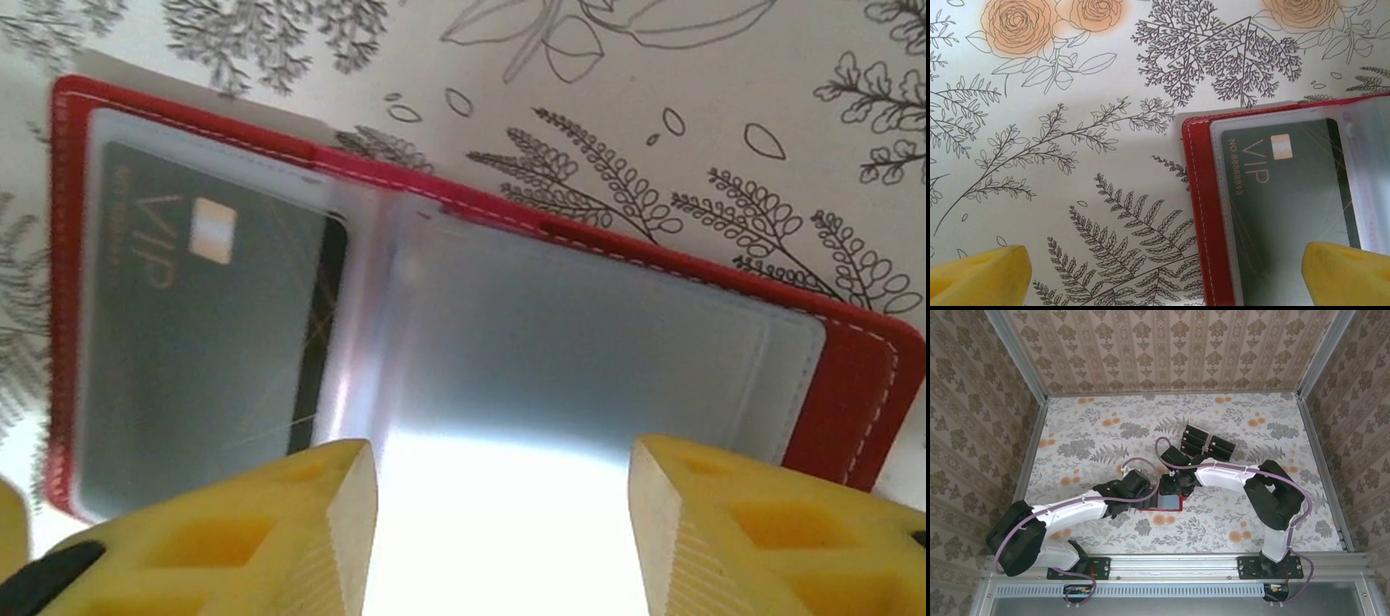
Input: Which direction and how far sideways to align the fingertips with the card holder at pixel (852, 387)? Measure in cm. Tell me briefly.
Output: Roughly 5.3 centimeters to the right.
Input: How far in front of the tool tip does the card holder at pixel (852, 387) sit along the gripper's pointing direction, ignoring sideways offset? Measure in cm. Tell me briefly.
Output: 0.6 centimeters ahead.
